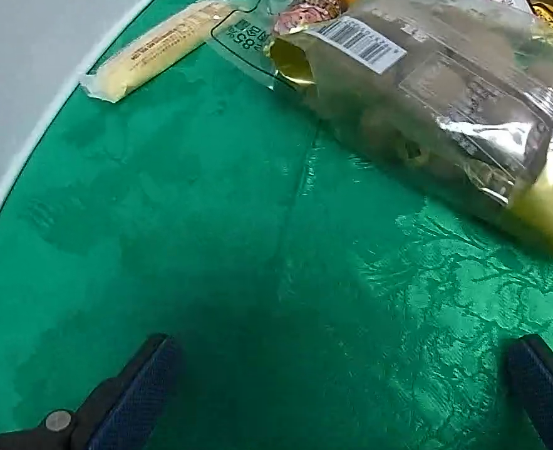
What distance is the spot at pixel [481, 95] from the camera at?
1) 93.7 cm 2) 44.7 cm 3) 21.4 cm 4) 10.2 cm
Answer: 4
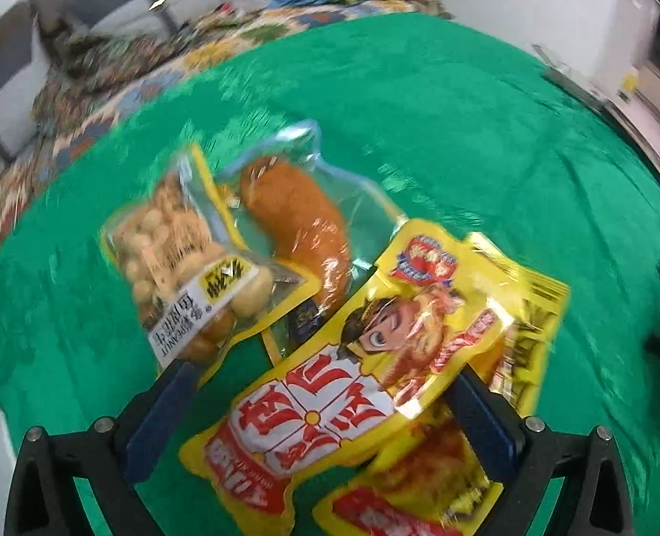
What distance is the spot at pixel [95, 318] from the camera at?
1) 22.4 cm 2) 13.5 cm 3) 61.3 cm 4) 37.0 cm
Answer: 2
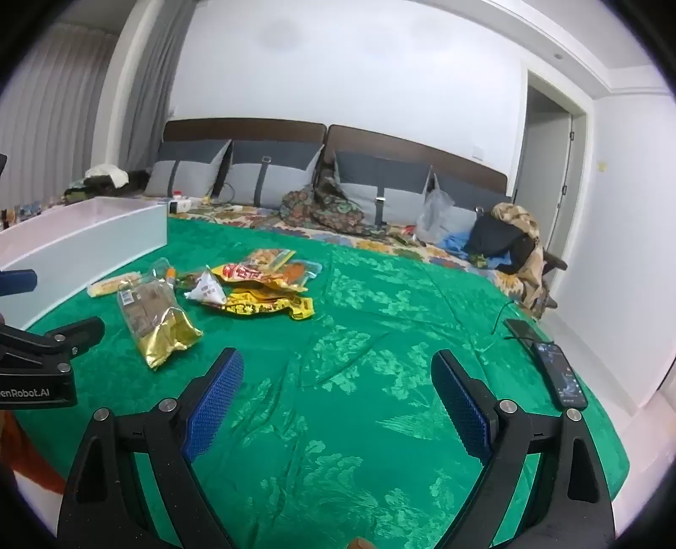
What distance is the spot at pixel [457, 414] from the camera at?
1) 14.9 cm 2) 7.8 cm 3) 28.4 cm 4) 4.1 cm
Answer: 2
